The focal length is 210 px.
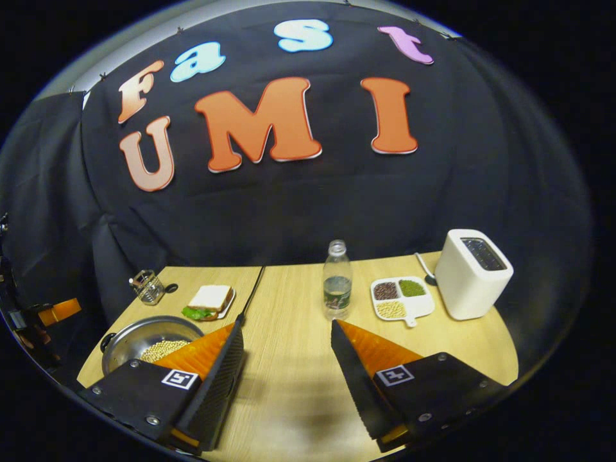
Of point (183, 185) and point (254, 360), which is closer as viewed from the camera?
point (254, 360)

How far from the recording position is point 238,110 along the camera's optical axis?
16.96 inches

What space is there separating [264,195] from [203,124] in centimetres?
30.2

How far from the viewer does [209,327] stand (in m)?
0.339

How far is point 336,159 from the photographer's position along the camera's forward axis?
474mm

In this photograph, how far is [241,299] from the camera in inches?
17.00

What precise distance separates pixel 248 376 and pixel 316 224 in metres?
0.450

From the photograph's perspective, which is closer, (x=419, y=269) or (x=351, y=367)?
(x=351, y=367)

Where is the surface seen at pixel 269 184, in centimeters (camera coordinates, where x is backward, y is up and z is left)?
(-52.5, 14.1, 9.9)

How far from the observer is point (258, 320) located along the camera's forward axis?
0.365 metres

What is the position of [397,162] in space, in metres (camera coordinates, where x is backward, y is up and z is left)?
(-0.464, 0.198, -0.233)

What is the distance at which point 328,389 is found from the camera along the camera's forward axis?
21.1 centimetres

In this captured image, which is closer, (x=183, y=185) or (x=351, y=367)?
(x=351, y=367)

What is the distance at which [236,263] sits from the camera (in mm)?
668

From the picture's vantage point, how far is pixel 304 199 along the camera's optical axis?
0.532m

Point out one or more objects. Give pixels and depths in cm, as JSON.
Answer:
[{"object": "desk", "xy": [295, 385], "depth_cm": 22.2}]

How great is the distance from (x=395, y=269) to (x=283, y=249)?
33.7 cm

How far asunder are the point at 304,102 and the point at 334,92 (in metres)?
0.083
